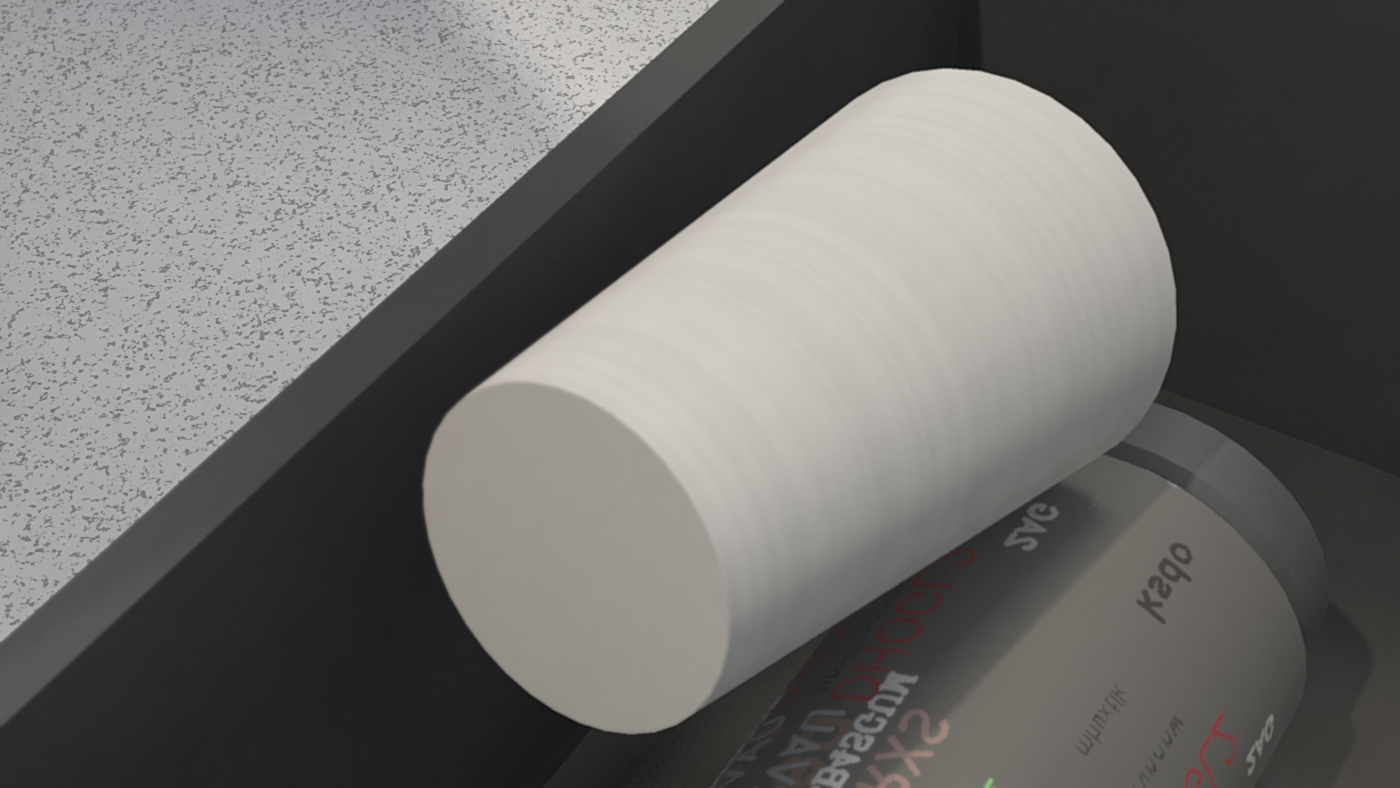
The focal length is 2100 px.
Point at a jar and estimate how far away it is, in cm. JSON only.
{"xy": [1073, 639], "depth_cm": 30.9}
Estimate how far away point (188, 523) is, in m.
0.27
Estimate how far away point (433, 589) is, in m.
0.32
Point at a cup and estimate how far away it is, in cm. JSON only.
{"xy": [803, 399], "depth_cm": 25.3}
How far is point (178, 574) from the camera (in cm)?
26.1
